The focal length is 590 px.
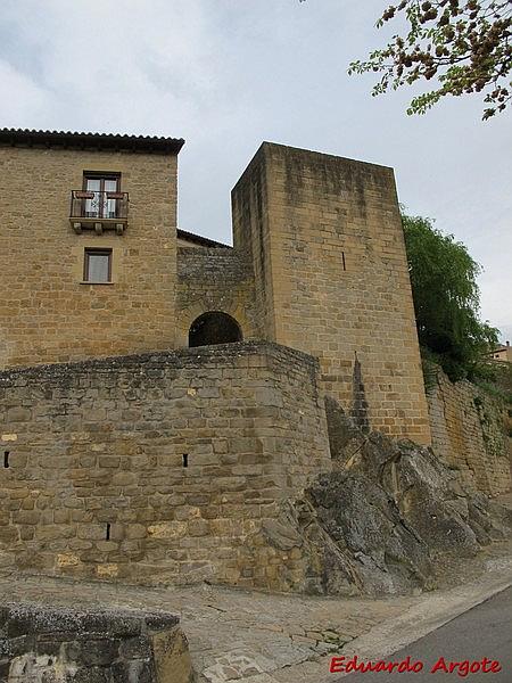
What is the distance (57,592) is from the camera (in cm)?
694

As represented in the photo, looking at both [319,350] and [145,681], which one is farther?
[319,350]

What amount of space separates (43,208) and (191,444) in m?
9.03

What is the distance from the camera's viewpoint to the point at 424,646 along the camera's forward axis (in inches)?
231

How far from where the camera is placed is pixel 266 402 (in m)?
9.12

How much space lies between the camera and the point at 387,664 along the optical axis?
17.7 ft

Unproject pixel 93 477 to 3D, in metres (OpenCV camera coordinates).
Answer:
(-2.31, 1.94, 8.34)

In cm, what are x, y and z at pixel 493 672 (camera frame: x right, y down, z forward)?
(201, 279, 495)

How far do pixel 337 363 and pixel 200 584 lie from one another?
23.4ft

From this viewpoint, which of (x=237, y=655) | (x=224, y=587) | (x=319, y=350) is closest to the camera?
(x=237, y=655)

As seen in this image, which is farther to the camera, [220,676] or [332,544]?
[332,544]

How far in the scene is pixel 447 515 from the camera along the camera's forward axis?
38.7 ft

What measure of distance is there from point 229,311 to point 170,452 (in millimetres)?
7041

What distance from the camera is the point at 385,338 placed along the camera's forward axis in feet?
48.1

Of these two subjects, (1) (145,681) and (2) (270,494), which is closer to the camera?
(1) (145,681)

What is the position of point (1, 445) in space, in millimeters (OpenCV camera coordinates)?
(-3625, 1484, 8352)

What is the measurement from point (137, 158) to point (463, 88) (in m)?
11.9

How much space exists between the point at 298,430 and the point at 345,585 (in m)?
2.49

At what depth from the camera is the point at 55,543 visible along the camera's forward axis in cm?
795

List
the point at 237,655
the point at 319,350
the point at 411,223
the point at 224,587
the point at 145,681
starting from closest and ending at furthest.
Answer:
1. the point at 145,681
2. the point at 237,655
3. the point at 224,587
4. the point at 319,350
5. the point at 411,223

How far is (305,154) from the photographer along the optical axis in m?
15.3

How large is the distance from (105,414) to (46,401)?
885 millimetres

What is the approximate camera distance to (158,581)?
786cm
